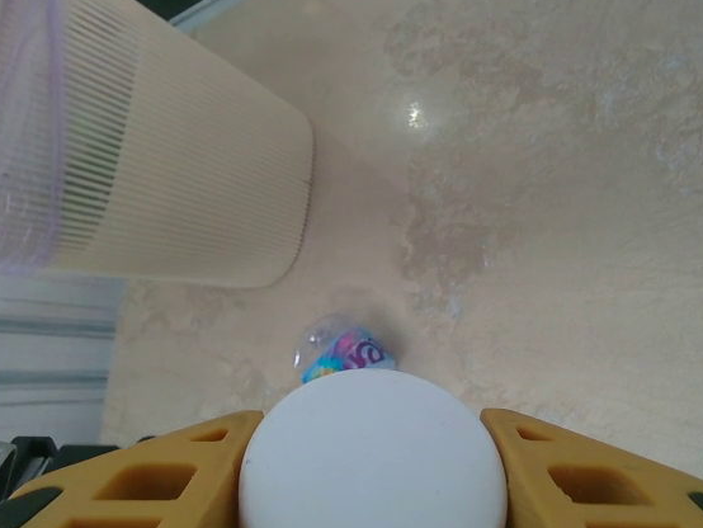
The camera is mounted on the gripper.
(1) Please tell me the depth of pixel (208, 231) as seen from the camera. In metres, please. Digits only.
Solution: 0.425
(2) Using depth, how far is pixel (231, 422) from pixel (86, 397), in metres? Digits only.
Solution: 0.792
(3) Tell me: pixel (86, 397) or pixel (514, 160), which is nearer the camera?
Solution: pixel (514, 160)
